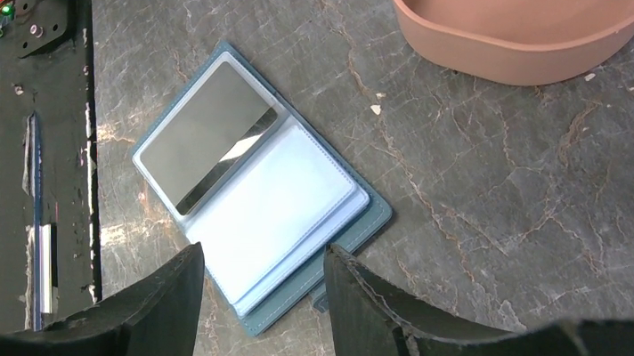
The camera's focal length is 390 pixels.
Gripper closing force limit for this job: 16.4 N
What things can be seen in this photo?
A blue-grey holder with a white pad and a grey panel, a pinkish-brown container, black gripper fingers and some black equipment on a grey surface.
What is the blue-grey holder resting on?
The grey veined surface
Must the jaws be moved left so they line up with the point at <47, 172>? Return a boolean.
true
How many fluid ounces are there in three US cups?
Three US cups hold 24 US fluid ounces.
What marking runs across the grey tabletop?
Thin, crack-like brown and pale veins
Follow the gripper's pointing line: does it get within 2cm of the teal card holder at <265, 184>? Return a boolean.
false
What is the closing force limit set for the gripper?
16.4 N
